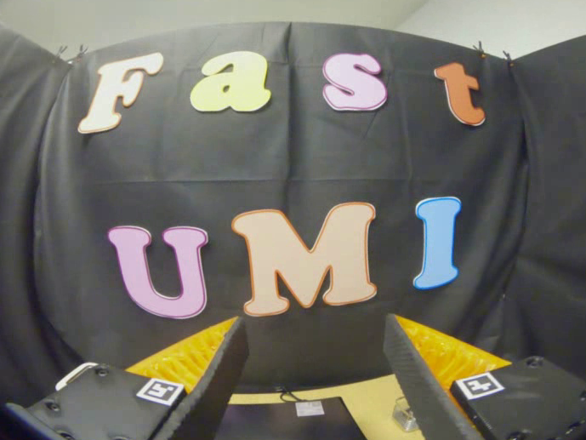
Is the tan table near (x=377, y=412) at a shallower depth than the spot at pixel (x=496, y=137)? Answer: yes
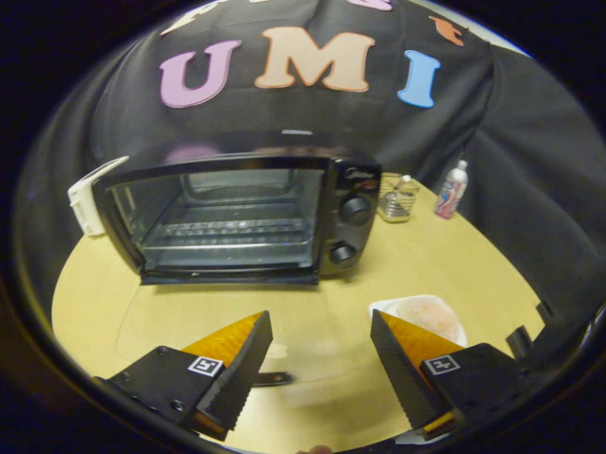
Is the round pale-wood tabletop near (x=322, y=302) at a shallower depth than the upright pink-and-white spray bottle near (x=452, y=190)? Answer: yes
